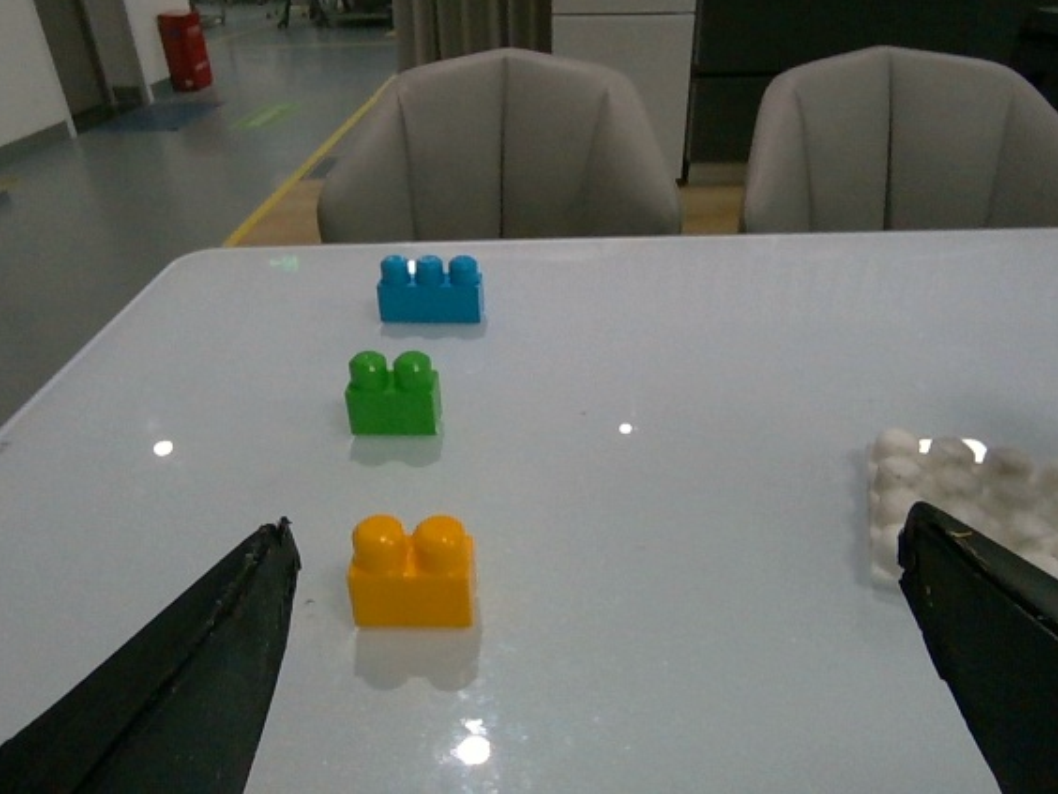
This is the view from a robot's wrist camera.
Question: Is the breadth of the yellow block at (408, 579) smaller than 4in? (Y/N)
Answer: Y.

